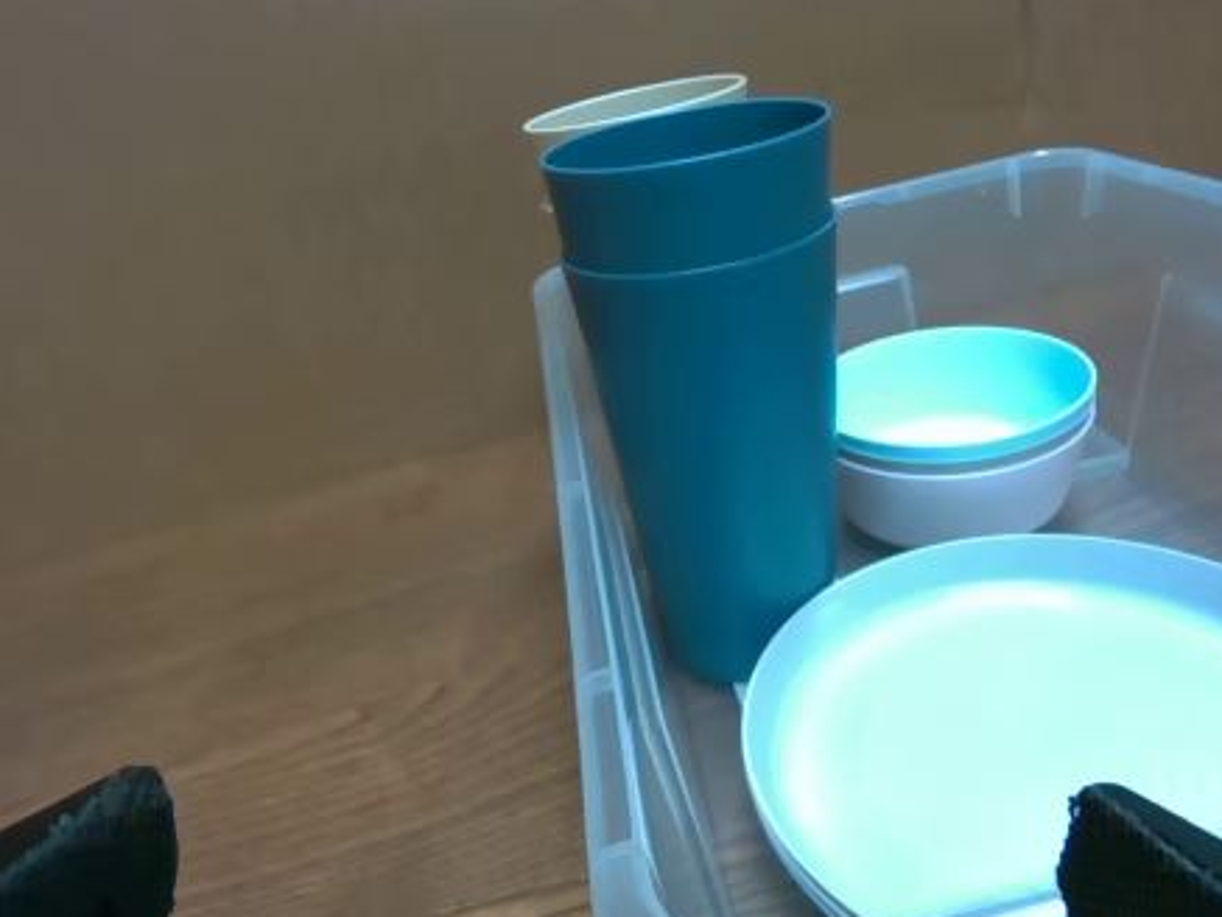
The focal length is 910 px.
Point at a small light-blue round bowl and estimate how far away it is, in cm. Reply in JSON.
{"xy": [968, 392], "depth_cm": 43.6}
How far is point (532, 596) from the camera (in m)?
0.444
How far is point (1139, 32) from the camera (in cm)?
57.4
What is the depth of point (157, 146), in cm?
50.7
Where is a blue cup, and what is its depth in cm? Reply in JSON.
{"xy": [689, 188], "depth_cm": 24.4}
